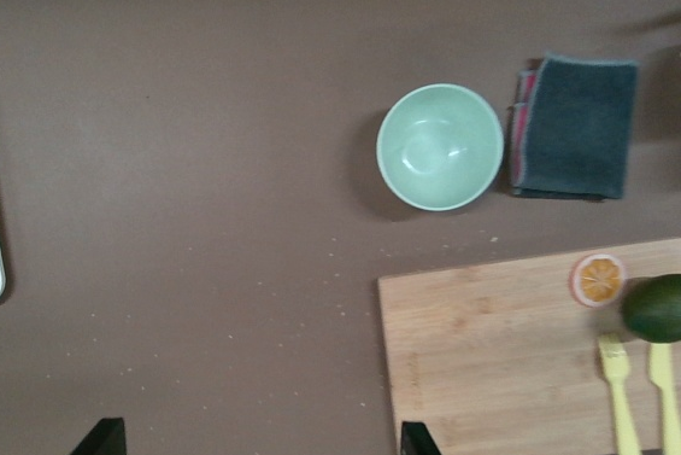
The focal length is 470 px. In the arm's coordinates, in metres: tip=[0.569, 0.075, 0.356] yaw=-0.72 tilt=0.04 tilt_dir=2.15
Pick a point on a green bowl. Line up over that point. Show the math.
Green bowl: pixel (441, 140)
Where the gripper would land: (299, 281)
Gap right in the image ≈ 0.151 m
Gap up in the image ≈ 0.151 m
Image right, in the arm's axes = (cos(yaw), sin(yaw)) = (cos(-0.72), sin(-0.72)) = (0.752, -0.659)
Image up, in the arm's axes = (-sin(yaw), cos(yaw)) = (0.659, 0.752)
Move = gap right * image right + gap up * image up = 0.151 * (0.752, -0.659) + 0.151 * (0.659, 0.752) = (0.213, 0.014) m
Target = tip + move = (0.569, 0.075) + (0.213, 0.014) = (0.782, 0.089) m
Length of the move = sqrt(0.213^2 + 0.014^2) = 0.213 m
Lined up to begin with (within 0.02 m)? 0.213 >= 0.02, so no
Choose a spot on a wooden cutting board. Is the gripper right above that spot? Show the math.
Wooden cutting board: pixel (494, 362)
Where the gripper would land: (299, 281)
Gap right in the image ≈ 0.216 m
Gap up in the image ≈ -0.090 m
Image right, in the arm's axes = (cos(yaw), sin(yaw)) = (cos(-0.72), sin(-0.72)) = (0.752, -0.659)
Image up, in the arm's axes = (-sin(yaw), cos(yaw)) = (0.659, 0.752)
Move = gap right * image right + gap up * image up = 0.216 * (0.752, -0.659) + (-0.090) * (0.659, 0.752) = (0.103, -0.210) m
Target = tip + move = (0.569, 0.075) + (0.103, -0.210) = (0.672, -0.135) m
Length of the move = sqrt(0.103^2 + (-0.210)^2) = 0.234 m
Lined up (within 0.02 m)? 0.234 >= 0.02, so no
